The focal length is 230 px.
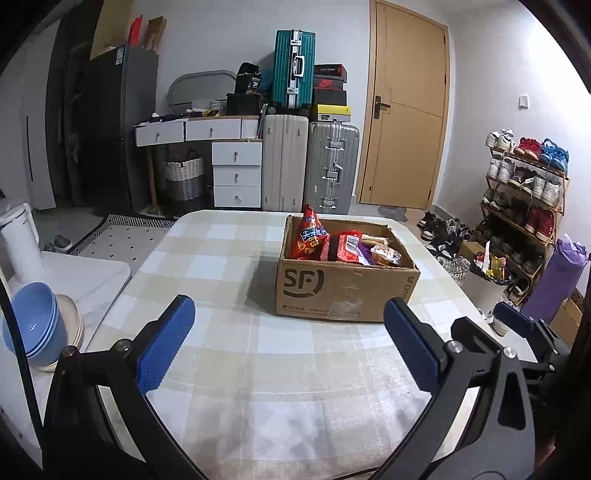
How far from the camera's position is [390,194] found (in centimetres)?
240.2

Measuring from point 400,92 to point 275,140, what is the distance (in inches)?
57.82

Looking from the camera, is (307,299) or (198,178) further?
(198,178)

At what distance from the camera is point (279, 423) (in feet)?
0.719

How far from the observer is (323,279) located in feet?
1.171

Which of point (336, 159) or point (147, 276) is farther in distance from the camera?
point (336, 159)

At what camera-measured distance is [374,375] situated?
0.943 feet

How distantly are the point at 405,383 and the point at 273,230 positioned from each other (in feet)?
1.794

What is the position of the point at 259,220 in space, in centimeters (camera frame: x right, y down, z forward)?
(-10.4, -3.5, 74.8)

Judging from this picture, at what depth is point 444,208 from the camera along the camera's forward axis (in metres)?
2.271

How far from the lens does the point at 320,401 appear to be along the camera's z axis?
9.91 inches

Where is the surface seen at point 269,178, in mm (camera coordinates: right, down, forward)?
(-173, -413, 1775)

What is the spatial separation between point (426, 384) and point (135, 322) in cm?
45.8

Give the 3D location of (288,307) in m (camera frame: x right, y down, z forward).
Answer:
(-0.004, 0.137, 0.389)

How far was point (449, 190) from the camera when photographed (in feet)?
7.072

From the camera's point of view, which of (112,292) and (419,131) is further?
(419,131)

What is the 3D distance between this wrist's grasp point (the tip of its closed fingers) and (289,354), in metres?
0.257

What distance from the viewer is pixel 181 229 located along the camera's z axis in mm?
668

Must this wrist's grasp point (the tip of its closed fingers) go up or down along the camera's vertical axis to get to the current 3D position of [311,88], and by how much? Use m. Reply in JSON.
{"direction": "up", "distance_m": 1.105}

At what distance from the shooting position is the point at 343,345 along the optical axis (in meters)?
0.344

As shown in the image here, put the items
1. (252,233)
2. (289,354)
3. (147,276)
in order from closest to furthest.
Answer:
(289,354)
(147,276)
(252,233)

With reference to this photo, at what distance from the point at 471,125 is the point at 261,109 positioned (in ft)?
6.971

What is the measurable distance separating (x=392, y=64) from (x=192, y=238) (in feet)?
7.970

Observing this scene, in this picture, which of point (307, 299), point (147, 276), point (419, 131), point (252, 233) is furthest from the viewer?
point (419, 131)

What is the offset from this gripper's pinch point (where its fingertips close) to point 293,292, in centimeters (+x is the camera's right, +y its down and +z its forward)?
(0.5, 6.9, 24.4)

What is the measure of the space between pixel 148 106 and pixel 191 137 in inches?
31.07

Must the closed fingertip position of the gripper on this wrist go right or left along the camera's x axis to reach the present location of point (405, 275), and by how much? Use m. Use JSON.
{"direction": "right", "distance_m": 0.187}
